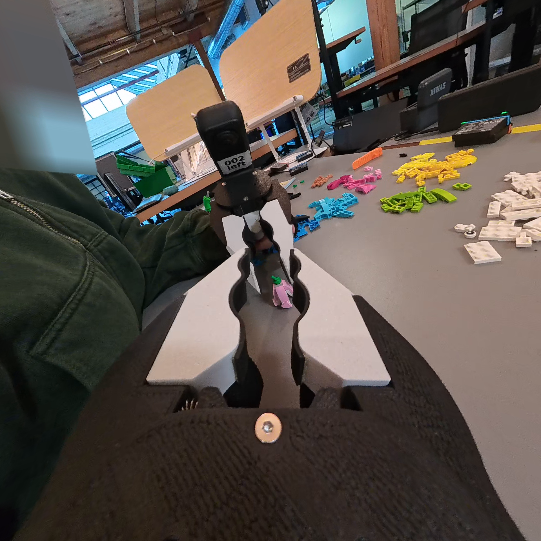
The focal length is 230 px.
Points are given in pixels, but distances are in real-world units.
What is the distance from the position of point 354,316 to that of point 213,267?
32.0 cm

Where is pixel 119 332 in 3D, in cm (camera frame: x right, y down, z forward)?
(-13.8, 5.6, 20.7)

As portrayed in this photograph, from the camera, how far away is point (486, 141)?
32.5cm

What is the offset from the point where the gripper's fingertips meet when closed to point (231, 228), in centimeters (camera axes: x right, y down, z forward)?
(-4.3, -3.4, 10.1)

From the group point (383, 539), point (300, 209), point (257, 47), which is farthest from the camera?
point (257, 47)

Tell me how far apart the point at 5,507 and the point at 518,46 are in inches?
93.95

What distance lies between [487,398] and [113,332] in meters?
0.26

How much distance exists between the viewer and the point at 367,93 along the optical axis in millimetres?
1904

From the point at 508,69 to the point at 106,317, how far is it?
2279mm

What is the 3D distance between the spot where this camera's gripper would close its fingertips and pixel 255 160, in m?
0.93

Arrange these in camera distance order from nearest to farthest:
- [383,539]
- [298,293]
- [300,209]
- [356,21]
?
[383,539]
[298,293]
[300,209]
[356,21]

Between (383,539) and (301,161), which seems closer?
(383,539)

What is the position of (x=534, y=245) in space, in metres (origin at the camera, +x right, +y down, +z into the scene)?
(0.201, -0.019, 0.173)

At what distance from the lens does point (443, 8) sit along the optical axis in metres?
1.73

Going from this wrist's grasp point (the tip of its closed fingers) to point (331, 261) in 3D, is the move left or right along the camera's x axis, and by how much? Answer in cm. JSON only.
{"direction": "right", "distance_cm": 7.1}

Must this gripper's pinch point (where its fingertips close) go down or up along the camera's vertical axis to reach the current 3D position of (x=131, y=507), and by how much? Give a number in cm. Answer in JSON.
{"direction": "down", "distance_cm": 5.5}

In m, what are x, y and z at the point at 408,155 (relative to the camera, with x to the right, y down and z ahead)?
(0.252, -0.209, 0.413)

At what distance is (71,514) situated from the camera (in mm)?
39

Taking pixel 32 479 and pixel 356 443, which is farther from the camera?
pixel 32 479

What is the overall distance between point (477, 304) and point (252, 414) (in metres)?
0.18

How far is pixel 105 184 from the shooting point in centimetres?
171.4

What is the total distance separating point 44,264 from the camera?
18.6 cm

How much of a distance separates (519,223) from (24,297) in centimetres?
39.0

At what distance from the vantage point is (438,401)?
0.192 ft

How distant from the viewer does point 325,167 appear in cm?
57.9

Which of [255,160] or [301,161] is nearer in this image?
[301,161]

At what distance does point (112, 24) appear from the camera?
435.0 cm
